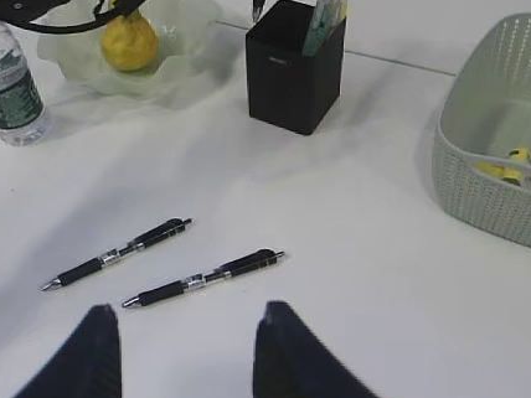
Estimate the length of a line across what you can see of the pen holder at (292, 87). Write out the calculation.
Real span: about 12.4 cm
Edge pixels: (286, 127), (299, 3)
Apparent span = sqrt((299 - 286)^2 + (127 - 3)^2) = 125 px
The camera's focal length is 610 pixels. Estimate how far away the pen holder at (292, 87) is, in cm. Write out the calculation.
Distance from the camera = focal length * real span / apparent span = 610 * 12.4 / 125 = 60.5 cm
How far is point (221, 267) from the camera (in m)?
0.531
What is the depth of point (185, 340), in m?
0.495
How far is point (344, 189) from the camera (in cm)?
57.8
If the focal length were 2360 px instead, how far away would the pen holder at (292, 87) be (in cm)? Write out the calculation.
Distance from the camera = focal length * real span / apparent span = 2360 * 12.4 / 125 = 234.1 cm
